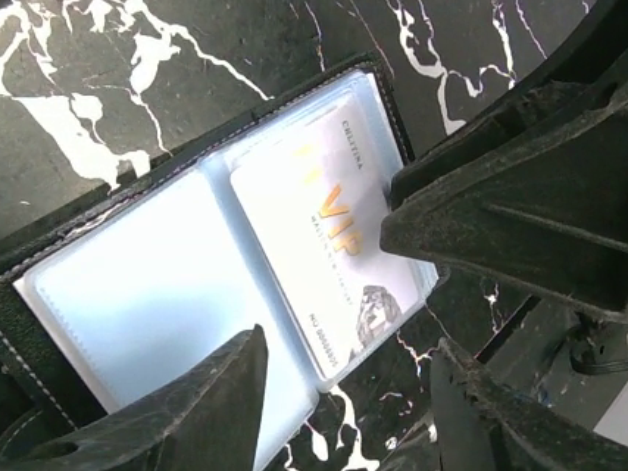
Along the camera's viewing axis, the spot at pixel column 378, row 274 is 8.7 inches out.
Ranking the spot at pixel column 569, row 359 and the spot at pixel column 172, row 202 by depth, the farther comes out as the spot at pixel column 569, row 359.
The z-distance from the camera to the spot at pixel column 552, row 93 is 7.3 inches.
